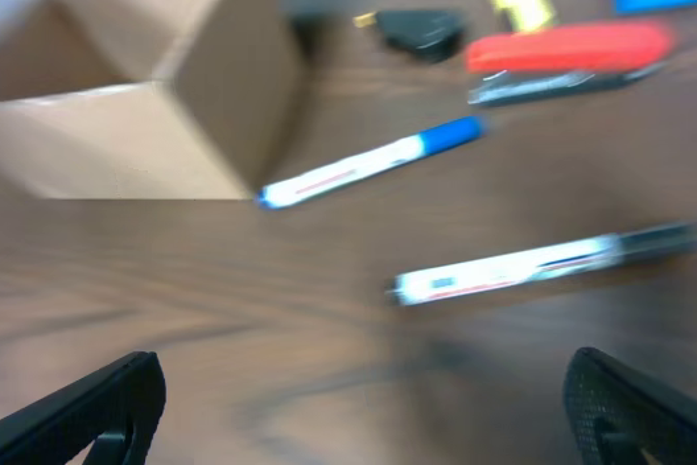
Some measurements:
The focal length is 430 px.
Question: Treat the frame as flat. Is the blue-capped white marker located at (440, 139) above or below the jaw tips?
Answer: The blue-capped white marker located at (440, 139) appears above the jaw tips in the frame.

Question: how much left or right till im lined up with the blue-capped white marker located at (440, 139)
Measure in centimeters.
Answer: 4.7 centimeters to the right, roughly.

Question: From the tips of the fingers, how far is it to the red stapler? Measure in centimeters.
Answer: 23.1 centimeters away.

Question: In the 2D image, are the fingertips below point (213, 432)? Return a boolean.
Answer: False.

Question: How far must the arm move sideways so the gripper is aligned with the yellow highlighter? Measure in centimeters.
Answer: 11.3 centimeters to the right, more or less.

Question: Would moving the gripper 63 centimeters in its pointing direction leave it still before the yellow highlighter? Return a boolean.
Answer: False

